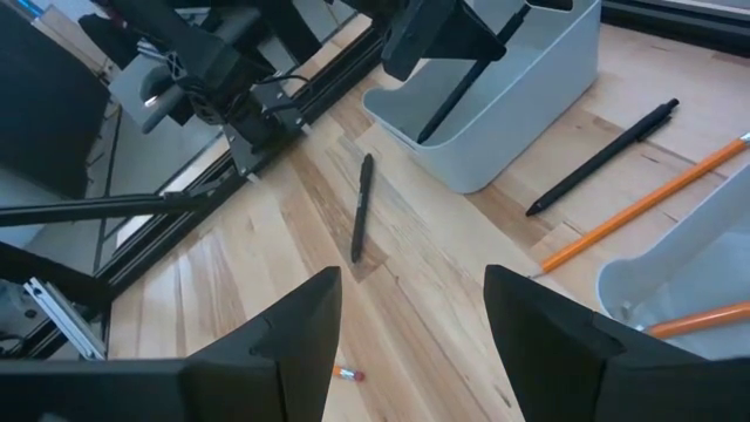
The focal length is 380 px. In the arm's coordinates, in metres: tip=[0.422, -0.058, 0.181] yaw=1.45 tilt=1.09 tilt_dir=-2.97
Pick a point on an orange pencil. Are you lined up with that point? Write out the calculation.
Orange pencil: at (717, 158)
Spot straight below the gripper: (534, 404)
Gap right in the picture ≈ 0.158 m
Gap up in the picture ≈ 0.139 m
Picture right, in the arm's axes = (cos(yaw), sin(yaw)) = (cos(1.45), sin(1.45)) = (0.121, 0.993)
Picture up, in the arm's axes = (-sin(yaw), cos(yaw)) = (-0.993, 0.121)
Move = gap right × picture right + gap up × picture up = 0.158 × (0.121, 0.993) + 0.139 × (-0.993, 0.121) = (-0.119, 0.174) m
New position = tip + move = (0.422, -0.058) + (-0.119, 0.174) = (0.303, 0.116) m
Distance to move = √((-0.119)² + 0.174²) = 0.211 m
Lined up (within 0.02 m)? 0.211 ≥ 0.02, so no
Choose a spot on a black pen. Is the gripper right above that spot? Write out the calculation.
Black pen: at (652, 122)
Spot straight below the gripper: (534, 404)
Gap right in the picture ≈ 0.137 m
Gap up in the picture ≈ 0.188 m
Picture right, in the arm's axes = (cos(yaw), sin(yaw)) = (cos(1.45), sin(1.45)) = (0.121, 0.993)
Picture up, in the arm's axes = (-sin(yaw), cos(yaw)) = (-0.993, 0.121)
Move = gap right × picture right + gap up × picture up = 0.137 × (0.121, 0.993) + 0.188 × (-0.993, 0.121) = (-0.170, 0.159) m
New position = tip + move = (0.422, -0.058) + (-0.170, 0.159) = (0.252, 0.101) m
Distance to move = √((-0.170)² + 0.159²) = 0.233 m
Lined up (within 0.02 m)? 0.233 ≥ 0.02, so no
